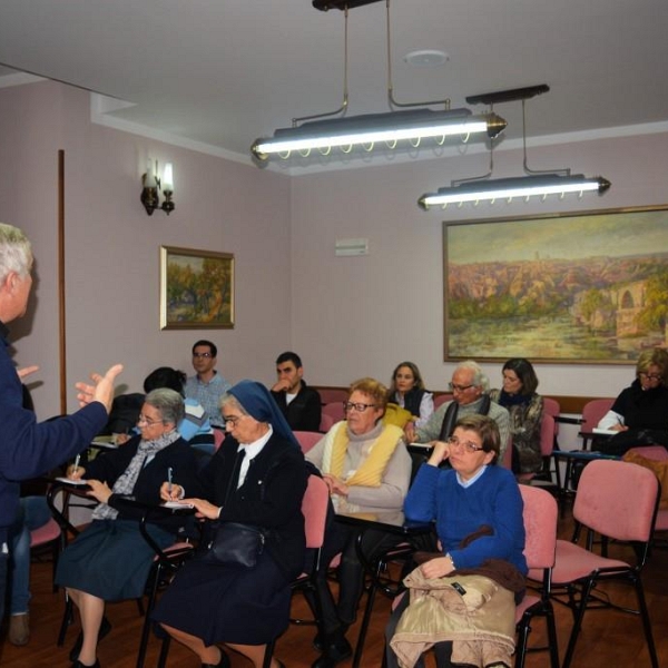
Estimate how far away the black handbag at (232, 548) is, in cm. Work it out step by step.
Edges: (210, 540), (262, 551)
Real span: about 22.0 cm
Span in the image = sqrt((262 - 210)^2 + (551 - 540)^2) = 53 px
Focal length: about 780 px
Depth = focal length * real span / span in the image = 780 * 22.0 / 53 = 323.8 cm
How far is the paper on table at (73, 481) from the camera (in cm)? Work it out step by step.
Edges: (55, 480), (87, 483)
Real span: about 15.4 cm
Span in the image = sqrt((87 - 55)^2 + (483 - 480)^2) = 32 px
Depth = focal length * real span / span in the image = 780 * 15.4 / 32 = 375.4 cm
